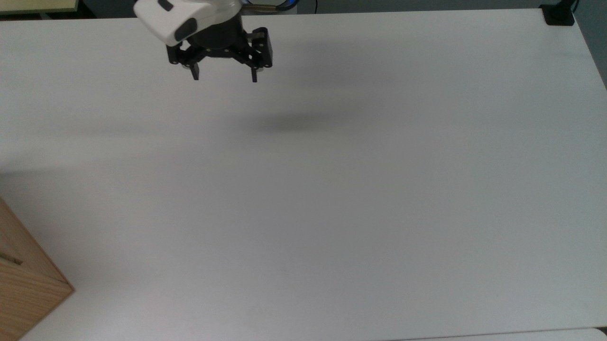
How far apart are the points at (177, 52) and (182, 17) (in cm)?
14.2
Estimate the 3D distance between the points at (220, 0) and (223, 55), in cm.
14.0
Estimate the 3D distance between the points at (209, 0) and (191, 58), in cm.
15.4
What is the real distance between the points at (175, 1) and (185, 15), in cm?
2.1
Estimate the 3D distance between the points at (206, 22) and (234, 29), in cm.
5.7
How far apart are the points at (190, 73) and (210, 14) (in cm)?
19.3
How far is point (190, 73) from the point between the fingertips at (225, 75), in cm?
5.4
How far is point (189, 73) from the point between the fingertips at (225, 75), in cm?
5.6
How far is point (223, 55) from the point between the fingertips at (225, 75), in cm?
7.0
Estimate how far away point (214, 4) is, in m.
0.48
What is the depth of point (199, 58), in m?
0.61
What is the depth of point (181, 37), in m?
0.49
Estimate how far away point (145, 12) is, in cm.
48.0
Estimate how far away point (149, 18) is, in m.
0.48
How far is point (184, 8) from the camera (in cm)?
47.3
